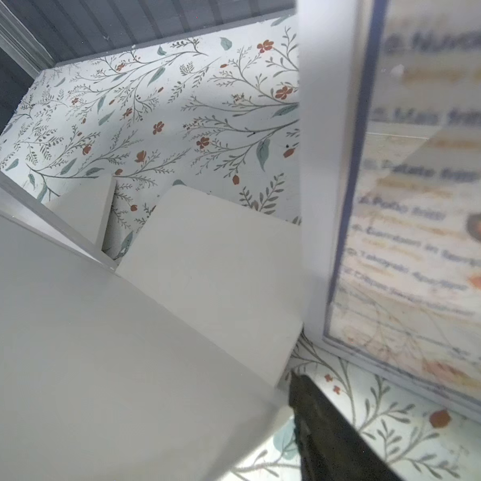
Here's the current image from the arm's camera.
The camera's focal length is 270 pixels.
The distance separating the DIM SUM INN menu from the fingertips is three inches.
